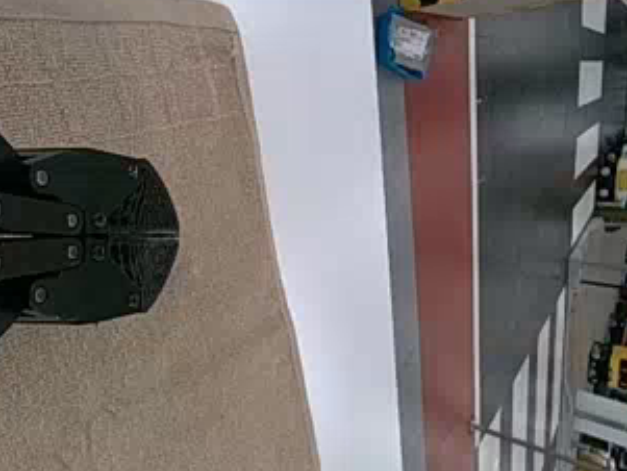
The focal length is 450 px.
[INFO] depth at the spot at [309, 238] (m): 0.4
[INFO] depth to the spot at [286, 357] (m): 0.4
[INFO] the towel near [128, 403] distance from lens (m): 0.3
